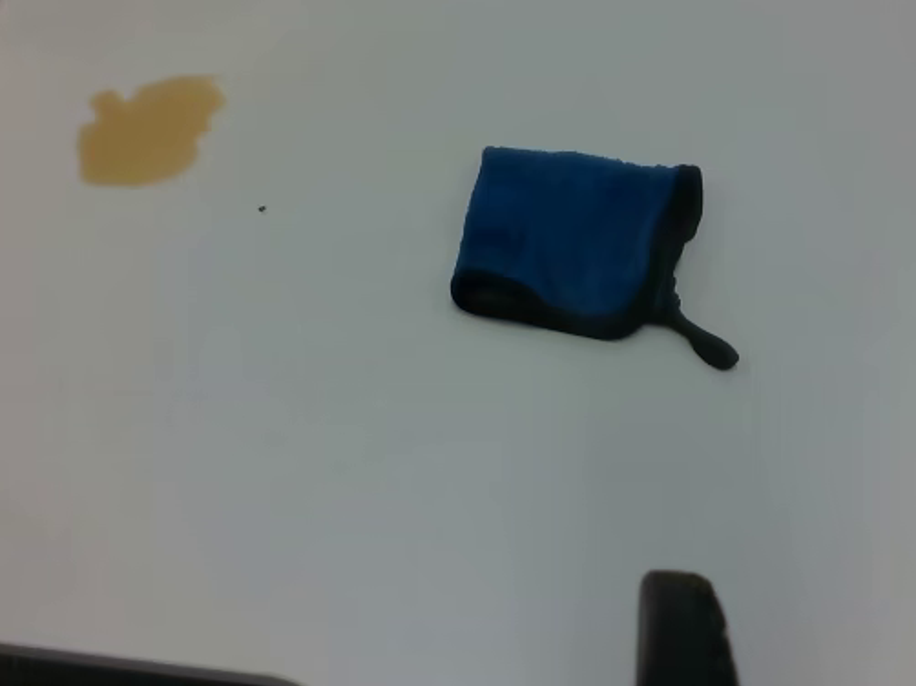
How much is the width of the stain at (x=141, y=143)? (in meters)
0.070 m.
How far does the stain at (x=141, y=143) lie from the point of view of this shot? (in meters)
0.609 m.
